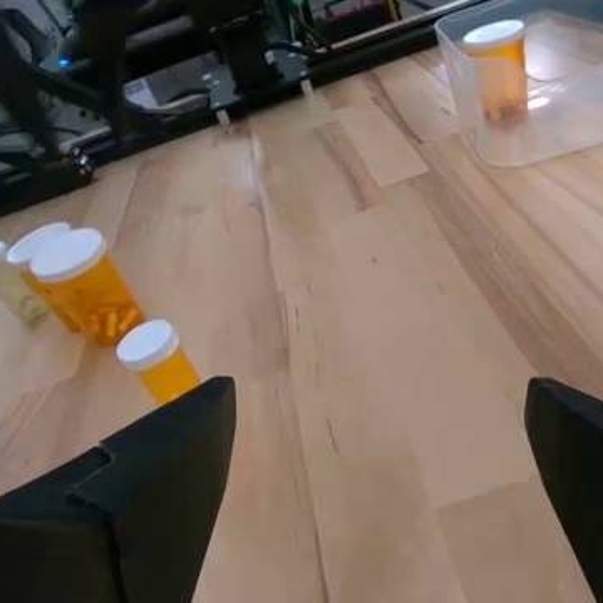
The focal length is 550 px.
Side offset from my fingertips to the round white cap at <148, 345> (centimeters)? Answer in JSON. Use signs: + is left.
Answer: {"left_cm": 9.4}
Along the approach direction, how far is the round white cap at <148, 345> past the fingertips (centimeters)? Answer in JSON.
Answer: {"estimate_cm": 12.2}
